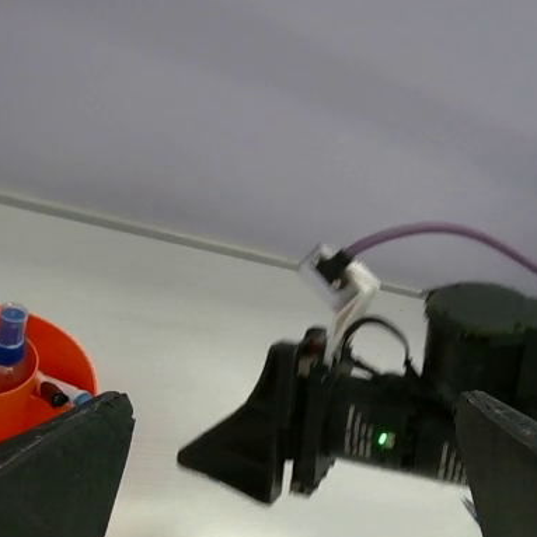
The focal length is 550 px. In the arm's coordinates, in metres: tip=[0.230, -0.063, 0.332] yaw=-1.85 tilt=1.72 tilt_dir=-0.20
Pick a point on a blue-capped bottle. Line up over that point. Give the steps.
Blue-capped bottle: at (3, 365)
Where the gripper would land: below the image
Error right in the image: about -0.117 m
Error up in the image: about 0.152 m
Image right, in the arm's axes = (cos(yaw), sin(yaw)) = (cos(-1.85), sin(-1.85)) = (-0.276, -0.961)
Image up, in the arm's axes = (-sin(yaw), cos(yaw)) = (0.961, -0.276)
Move = error right * image right + error up * image up = -0.117 * (-0.276, -0.961) + 0.152 * (0.961, -0.276) = (0.178, 0.070) m
Target = tip + move = (0.230, -0.063) + (0.178, 0.070) = (0.408, 0.007) m
Length of the move = sqrt(0.178^2 + 0.070^2) = 0.191 m
Lined up before the move (within 0.02 m)? 0.191 >= 0.02, so no
